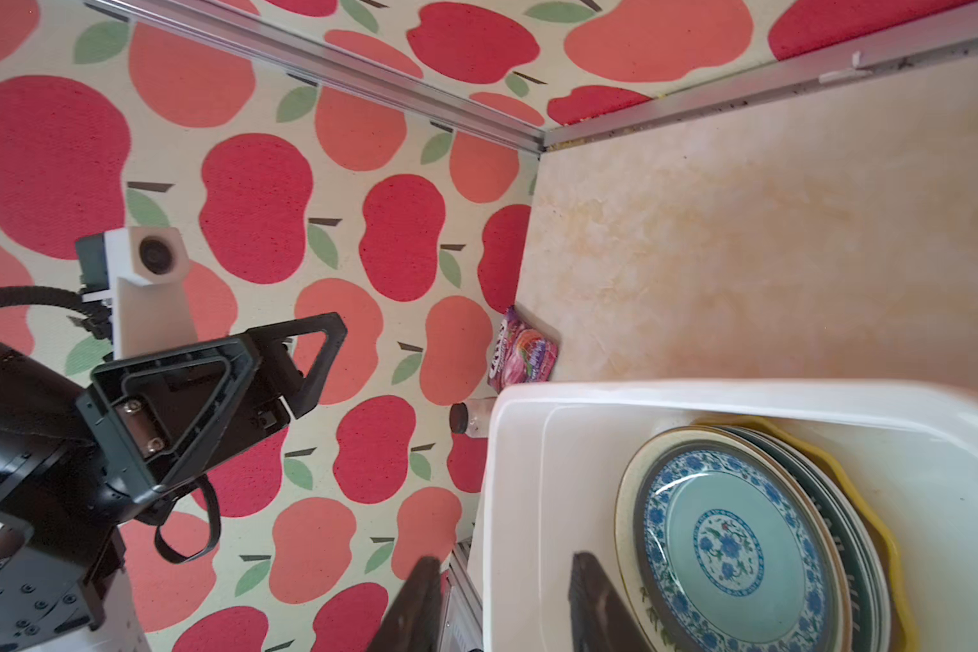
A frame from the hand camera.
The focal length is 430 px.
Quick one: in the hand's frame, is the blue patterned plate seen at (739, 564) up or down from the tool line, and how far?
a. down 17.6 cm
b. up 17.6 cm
a. down 17.6 cm
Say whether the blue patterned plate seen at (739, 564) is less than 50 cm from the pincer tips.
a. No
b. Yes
b. Yes
